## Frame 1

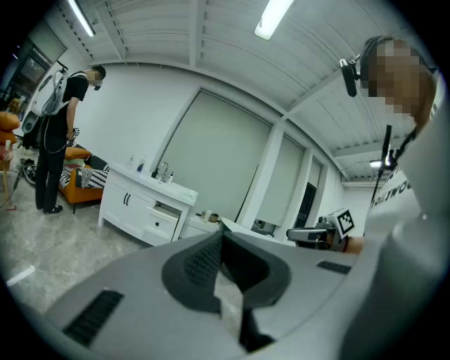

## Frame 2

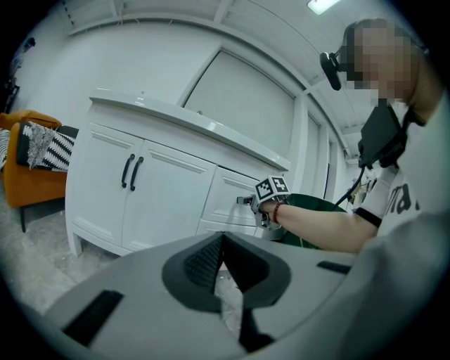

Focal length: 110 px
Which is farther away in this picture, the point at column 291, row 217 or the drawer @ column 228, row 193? the drawer @ column 228, row 193
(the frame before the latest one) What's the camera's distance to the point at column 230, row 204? 1.79 meters
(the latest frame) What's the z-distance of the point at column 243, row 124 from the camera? 1.19 meters
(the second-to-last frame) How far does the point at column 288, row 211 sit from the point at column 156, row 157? 2.62 meters
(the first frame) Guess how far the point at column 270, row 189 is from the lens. 1.93 meters
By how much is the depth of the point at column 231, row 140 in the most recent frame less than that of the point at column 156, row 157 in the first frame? 0.97 meters
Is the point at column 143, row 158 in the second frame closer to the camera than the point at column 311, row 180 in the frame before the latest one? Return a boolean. true
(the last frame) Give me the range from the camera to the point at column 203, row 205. 0.41 meters
